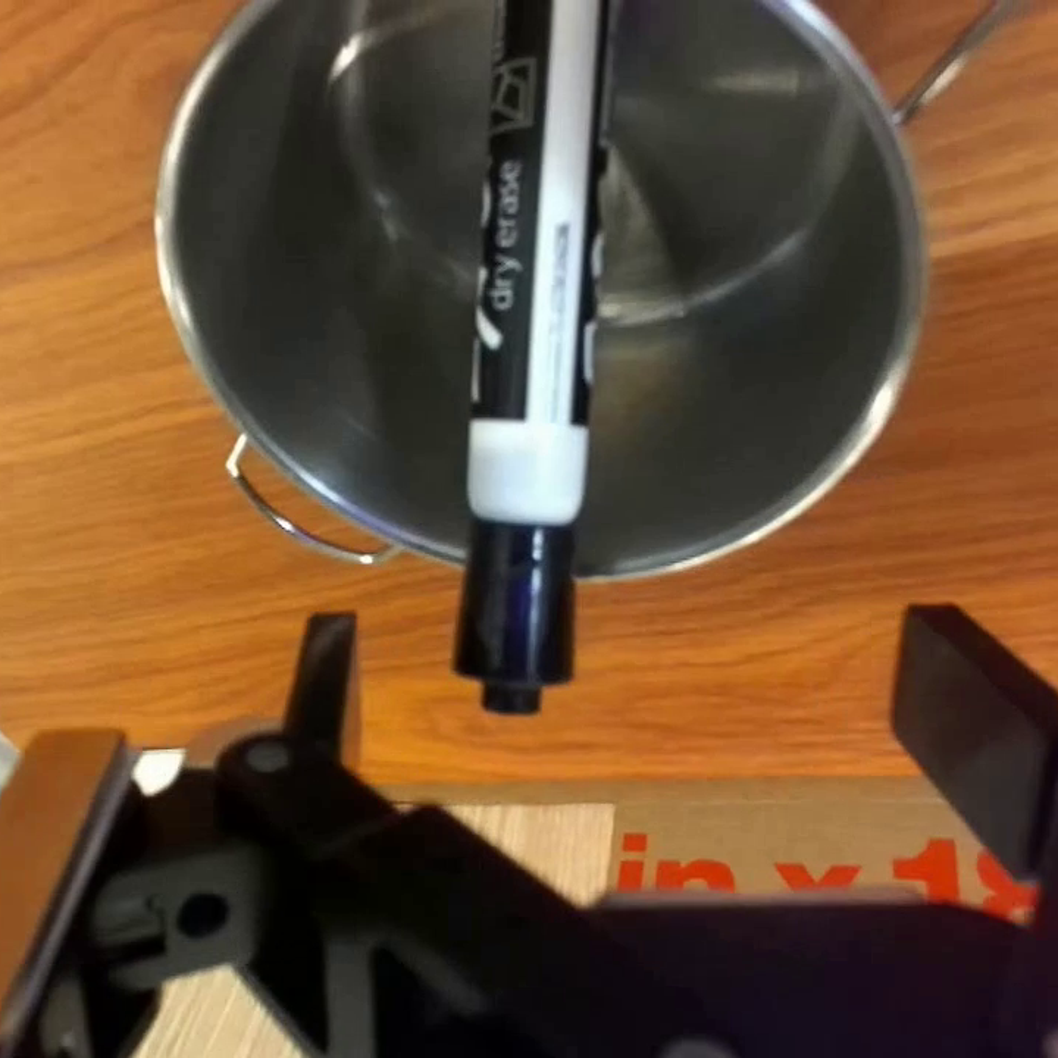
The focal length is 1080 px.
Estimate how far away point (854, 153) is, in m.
0.163
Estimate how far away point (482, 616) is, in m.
0.154
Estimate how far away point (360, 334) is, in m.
0.195
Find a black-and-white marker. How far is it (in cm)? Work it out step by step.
Location: (531, 353)
Edges: (473, 352), (592, 359)
Size in the image = sqrt((592 - 473)^2 + (359 - 352)^2) = 119 px
True size: about 1.6 cm
Depth = focal length * true size / size in the image = 1080 * 1.6 / 119 = 14.5 cm
